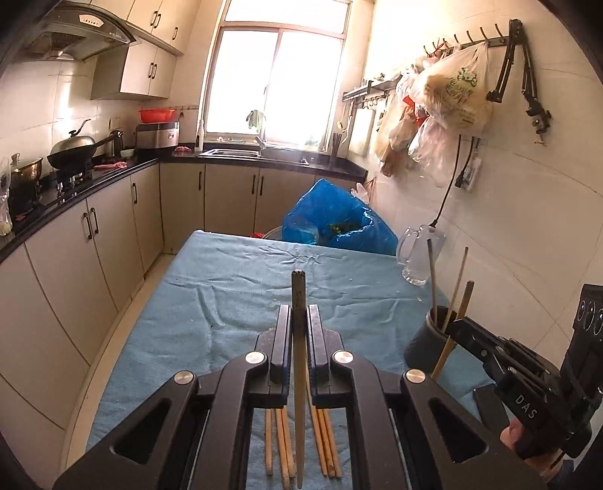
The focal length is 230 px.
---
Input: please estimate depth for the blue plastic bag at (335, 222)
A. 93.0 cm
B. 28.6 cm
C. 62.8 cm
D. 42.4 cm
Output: A
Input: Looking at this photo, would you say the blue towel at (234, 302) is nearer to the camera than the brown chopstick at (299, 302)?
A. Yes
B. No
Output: B
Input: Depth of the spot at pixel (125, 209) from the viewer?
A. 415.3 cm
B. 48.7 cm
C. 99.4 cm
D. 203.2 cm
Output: C
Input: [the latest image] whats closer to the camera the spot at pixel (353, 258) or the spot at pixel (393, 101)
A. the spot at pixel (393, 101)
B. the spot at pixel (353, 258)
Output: B
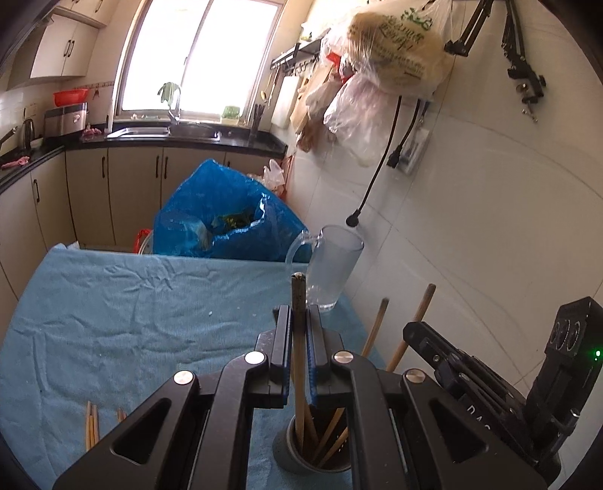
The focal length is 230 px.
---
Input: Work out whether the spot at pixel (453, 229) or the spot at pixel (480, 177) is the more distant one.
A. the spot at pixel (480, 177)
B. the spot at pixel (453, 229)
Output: B
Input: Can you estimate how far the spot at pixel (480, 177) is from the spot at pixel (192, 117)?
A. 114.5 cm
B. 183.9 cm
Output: B
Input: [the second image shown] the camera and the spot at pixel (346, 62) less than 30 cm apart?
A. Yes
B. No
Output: B
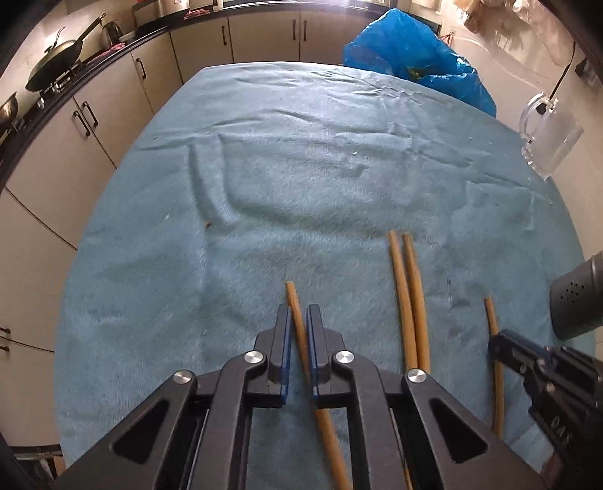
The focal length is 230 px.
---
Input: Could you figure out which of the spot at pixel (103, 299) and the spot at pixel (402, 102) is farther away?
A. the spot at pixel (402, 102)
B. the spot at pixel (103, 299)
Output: A
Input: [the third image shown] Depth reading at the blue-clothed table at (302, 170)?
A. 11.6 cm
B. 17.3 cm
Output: B
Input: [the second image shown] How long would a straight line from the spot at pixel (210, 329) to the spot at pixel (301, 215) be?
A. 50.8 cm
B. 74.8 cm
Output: B
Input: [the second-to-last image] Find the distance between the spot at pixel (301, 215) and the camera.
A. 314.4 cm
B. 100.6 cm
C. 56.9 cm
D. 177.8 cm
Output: B
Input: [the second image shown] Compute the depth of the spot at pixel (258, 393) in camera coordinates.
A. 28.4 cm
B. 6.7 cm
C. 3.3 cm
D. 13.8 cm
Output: B
